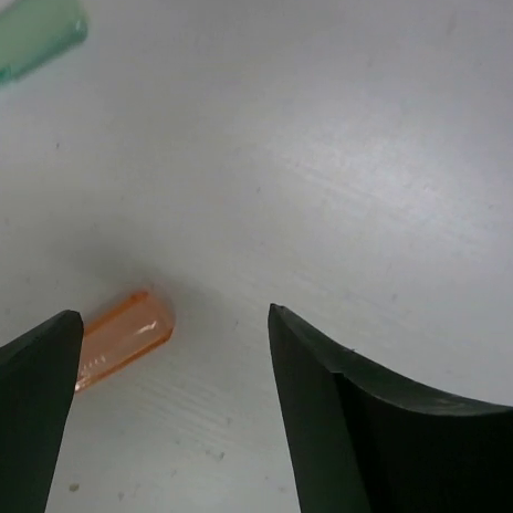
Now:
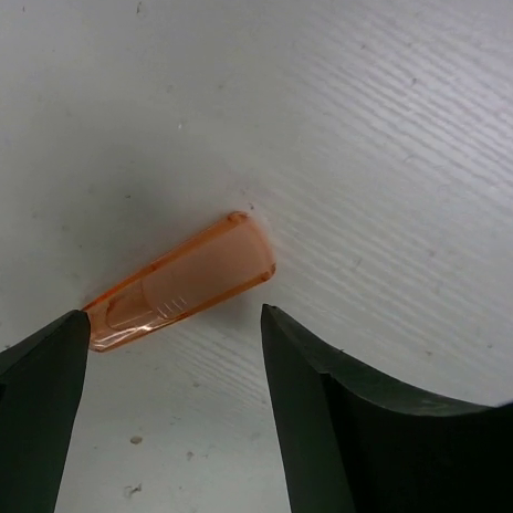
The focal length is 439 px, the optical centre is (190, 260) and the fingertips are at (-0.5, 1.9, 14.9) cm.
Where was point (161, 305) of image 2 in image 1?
[85, 367]
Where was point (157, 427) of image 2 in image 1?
[91, 473]
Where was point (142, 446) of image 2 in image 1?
[79, 492]
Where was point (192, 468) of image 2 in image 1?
[127, 506]
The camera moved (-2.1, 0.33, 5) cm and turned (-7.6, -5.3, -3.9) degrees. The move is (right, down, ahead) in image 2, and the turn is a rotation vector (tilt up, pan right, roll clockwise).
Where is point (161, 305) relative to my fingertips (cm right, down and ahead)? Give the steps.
In image 1: (85, 367)
Lens distortion: small
With the camera's turn undone = (85, 367) rotated by (7.6, 5.3, 3.9) degrees = (124, 300)
Parallax in x = 124 - 161 = -37 px
Pixels from centre = 124 - 190 = -66 px
Depth = (focal length · move right - pixels from centre · move ahead) / parallax = (439 · (-2.1) - (-66) · 5) / (-37) = (-921.9 - (-330)) / (-37) = -591.9 / (-37) = 16.0 cm
Right of the camera = (x - centre x) · depth / focal length = (161 - 190) · 16.0 / 439 = -1.1 cm
Down from the camera = (y - centre y) · depth / focal length = (305 - 260) · 16.0 / 439 = 1.6 cm
Offset = (right, down, depth) - fingertips = (-1.1, 1.6, 16.0) - (-0.5, 1.9, 14.9) = (-0.6, -0.3, 1.1) cm
Between the fingers? maybe
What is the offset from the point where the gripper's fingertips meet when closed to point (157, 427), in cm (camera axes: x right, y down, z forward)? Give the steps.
In image 1: (91, 473)
Lens distortion: small
With the camera's turn undone = (91, 473) rotated by (7.6, 5.3, 3.9) degrees = (126, 397)
Parallax in x = 126 - 157 = -31 px
Pixels from centre = 126 - 190 = -64 px
Depth = (focal length · move right - pixels from centre · move ahead) / parallax = (439 · (-2.1) - (-64) · 5) / (-31) = (-921.9 - (-320)) / (-31) = -601.9 / (-31) = 19.4 cm
Right of the camera = (x - centre x) · depth / focal length = (157 - 190) · 19.4 / 439 = -1.5 cm
Down from the camera = (y - centre y) · depth / focal length = (427 - 260) · 19.4 / 439 = 7.4 cm
Offset = (right, down, depth) - fingertips = (-1.5, 7.4, 19.4) - (-0.5, 1.9, 14.9) = (-1.0, 5.5, 4.5) cm
Between the fingers? no
